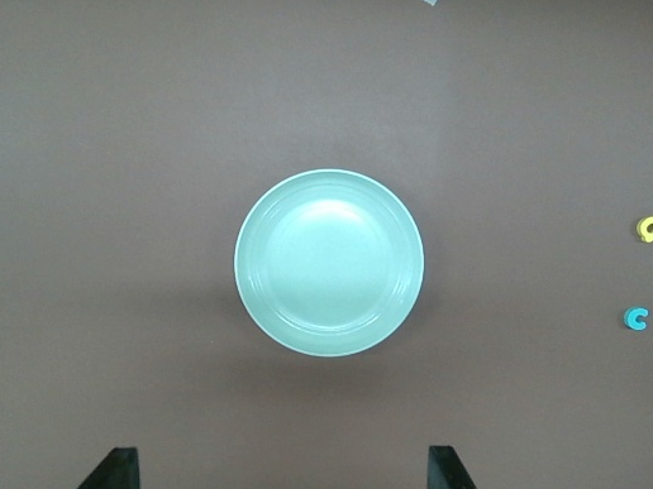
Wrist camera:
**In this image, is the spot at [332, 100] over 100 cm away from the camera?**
No

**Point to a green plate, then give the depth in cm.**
[329, 262], 53.2 cm

